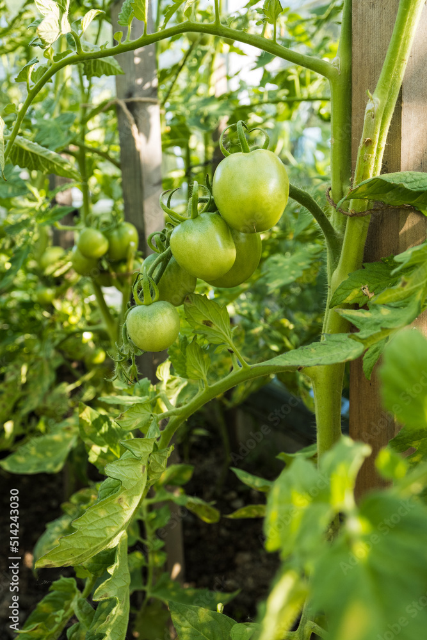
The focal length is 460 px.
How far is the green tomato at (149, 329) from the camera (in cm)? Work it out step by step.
Edge pixels: (126, 325), (179, 325)
Real span ~ 6.0 cm
Apparent span = 179 - 126 = 53 px
Depth = focal length * real span / apparent span = 460 * 6.0 / 53 = 52.1 cm
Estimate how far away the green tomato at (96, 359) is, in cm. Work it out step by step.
Edge pixels: (85, 357), (105, 357)
Real span ~ 6.9 cm
Apparent span = 105 - 85 = 20 px
Depth = focal length * real span / apparent span = 460 * 6.9 / 20 = 158.7 cm
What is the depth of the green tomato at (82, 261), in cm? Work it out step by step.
Edge pixels: (71, 255), (95, 270)
Real span ~ 6.7 cm
Apparent span = sqrt((95 - 71)**2 + (270 - 255)**2) = 28 px
Depth = focal length * real span / apparent span = 460 * 6.7 / 28 = 110.1 cm
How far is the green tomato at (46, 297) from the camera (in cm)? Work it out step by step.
Edge pixels: (36, 296), (54, 296)
Real span ~ 5.8 cm
Apparent span = 54 - 36 = 18 px
Depth = focal length * real span / apparent span = 460 * 5.8 / 18 = 148.2 cm
